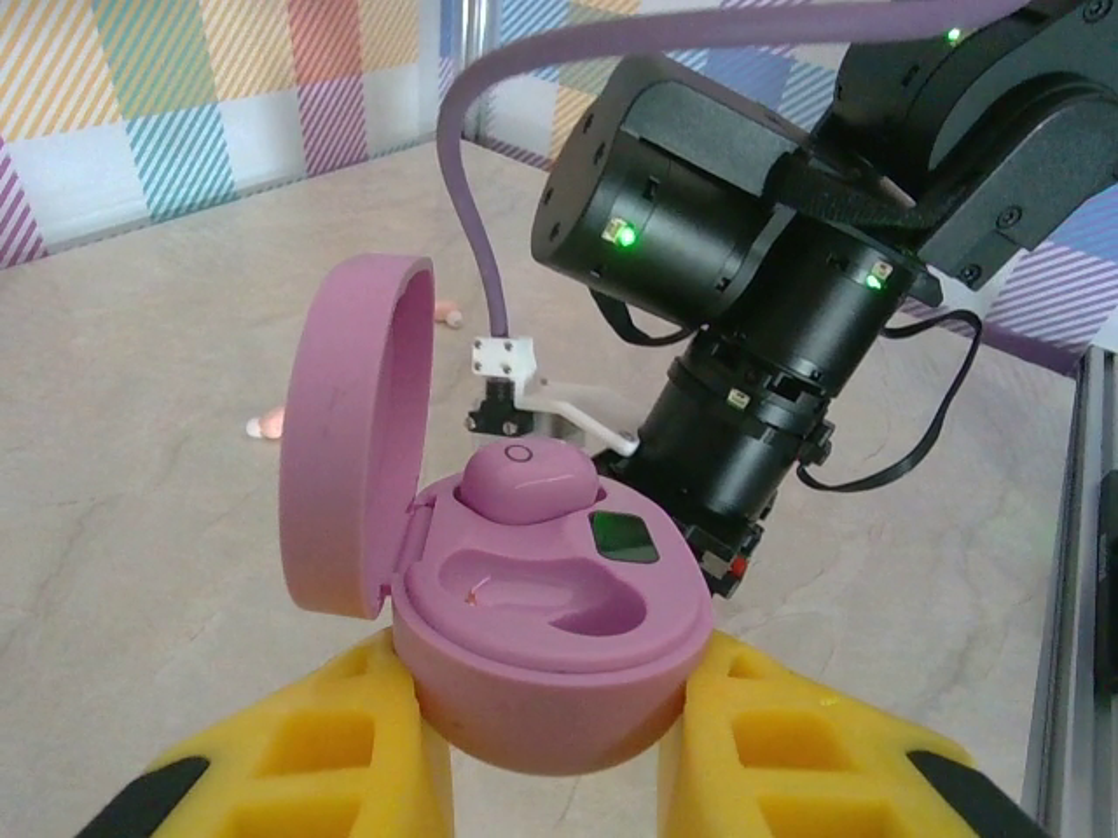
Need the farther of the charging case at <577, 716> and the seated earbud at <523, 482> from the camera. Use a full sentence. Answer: Comparing the charging case at <577, 716> with the seated earbud at <523, 482>, the object at greater depth is the seated earbud.
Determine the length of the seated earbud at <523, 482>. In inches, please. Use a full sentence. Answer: The real-world length of the seated earbud at <523, 482> comes to approximately 0.8 inches.
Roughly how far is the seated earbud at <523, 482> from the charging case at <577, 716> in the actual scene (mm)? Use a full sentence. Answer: The segment joining the seated earbud at <523, 482> and the charging case at <577, 716> has a length of 36 millimeters.
